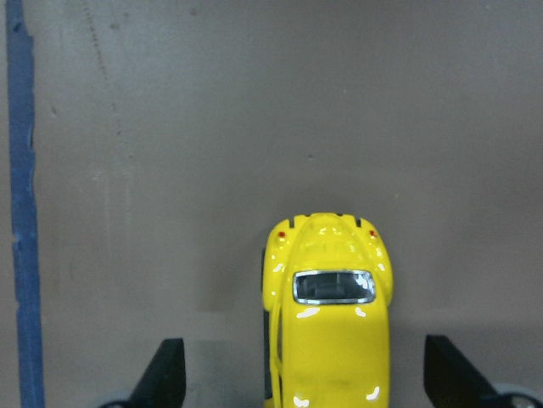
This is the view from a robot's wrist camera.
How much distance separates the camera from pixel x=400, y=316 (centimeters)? Approximately 16.2 centimeters.
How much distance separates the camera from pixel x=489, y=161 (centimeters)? Approximately 15.4 centimeters.
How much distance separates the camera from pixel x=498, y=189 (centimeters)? Approximately 15.5 centimeters.
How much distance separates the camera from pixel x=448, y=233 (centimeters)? Approximately 15.8 centimeters.
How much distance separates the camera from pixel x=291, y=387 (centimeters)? Approximately 12.6 centimeters.
